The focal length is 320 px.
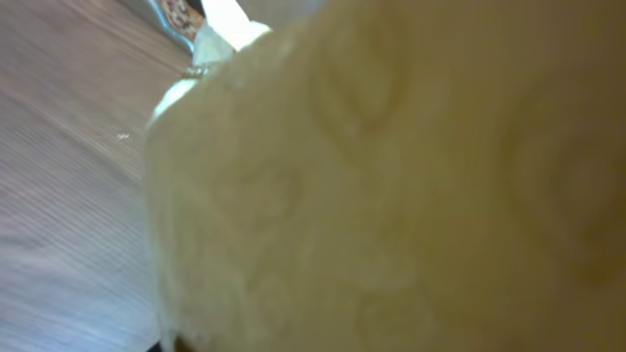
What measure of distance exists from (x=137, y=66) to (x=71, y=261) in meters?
0.230

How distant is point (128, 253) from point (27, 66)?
0.760 feet

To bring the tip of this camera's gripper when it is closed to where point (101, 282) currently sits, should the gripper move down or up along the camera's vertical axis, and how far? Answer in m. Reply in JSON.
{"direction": "down", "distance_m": 0.064}

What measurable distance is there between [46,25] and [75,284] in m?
0.292

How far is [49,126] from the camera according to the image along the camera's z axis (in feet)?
1.050

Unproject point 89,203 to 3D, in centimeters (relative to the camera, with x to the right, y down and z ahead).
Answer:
(-21.5, 2.9, 30.7)

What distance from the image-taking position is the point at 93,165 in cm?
32.1

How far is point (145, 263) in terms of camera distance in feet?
1.002

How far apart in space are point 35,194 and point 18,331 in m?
0.118

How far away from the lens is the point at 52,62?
345 millimetres

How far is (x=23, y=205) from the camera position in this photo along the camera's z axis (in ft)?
0.945

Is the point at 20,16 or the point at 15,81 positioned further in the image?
the point at 20,16

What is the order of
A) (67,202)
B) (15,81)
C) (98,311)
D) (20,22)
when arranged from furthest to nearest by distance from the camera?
(20,22)
(15,81)
(67,202)
(98,311)

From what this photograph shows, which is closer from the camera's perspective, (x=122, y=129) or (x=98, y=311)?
(x=98, y=311)

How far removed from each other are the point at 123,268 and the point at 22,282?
7.5 centimetres

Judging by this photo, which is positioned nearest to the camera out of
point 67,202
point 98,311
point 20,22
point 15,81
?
point 98,311

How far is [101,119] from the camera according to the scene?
13.42 inches

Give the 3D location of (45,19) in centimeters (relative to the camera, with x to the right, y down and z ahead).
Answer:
(-30.3, -17.8, 36.0)

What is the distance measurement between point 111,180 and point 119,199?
2.3cm

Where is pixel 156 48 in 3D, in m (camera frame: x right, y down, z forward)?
(-0.194, -0.159, 0.397)

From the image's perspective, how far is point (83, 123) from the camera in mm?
333

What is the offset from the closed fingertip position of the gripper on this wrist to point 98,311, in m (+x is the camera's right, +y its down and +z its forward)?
(-0.187, 0.087, 0.183)

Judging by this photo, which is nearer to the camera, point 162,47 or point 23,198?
point 23,198

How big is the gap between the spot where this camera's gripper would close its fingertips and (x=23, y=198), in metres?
0.328

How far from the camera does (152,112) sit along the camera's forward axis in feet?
1.195

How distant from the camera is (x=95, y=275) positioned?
11.31 inches
